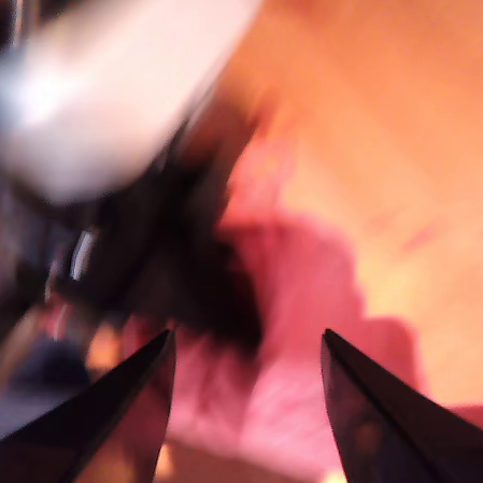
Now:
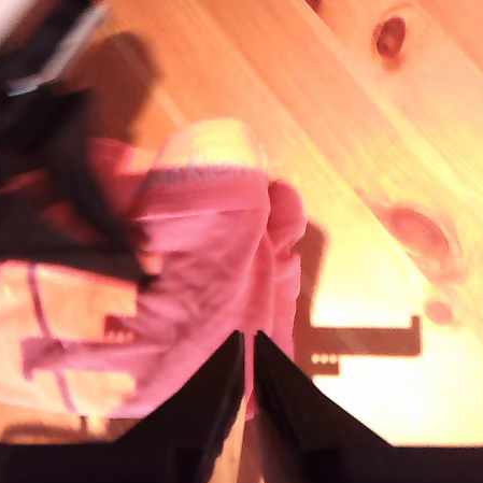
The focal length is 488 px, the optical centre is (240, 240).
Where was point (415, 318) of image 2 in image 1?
out of view
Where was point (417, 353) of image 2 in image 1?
out of view
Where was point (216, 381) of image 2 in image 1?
on the gripper
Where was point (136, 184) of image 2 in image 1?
moved
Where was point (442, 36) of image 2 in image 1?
out of view
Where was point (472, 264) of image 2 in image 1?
out of view
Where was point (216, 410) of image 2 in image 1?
on the gripper
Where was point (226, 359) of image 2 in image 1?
on the gripper
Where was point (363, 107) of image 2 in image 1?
out of view
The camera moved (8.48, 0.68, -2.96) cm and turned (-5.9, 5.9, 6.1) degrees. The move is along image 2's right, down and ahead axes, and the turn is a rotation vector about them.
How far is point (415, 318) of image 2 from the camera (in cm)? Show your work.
Match in image 1: out of view, so can't triangulate
Depth ≈ 24.7 cm
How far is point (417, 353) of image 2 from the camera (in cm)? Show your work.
Match in image 1: out of view, so can't triangulate
Depth ≈ 24.5 cm
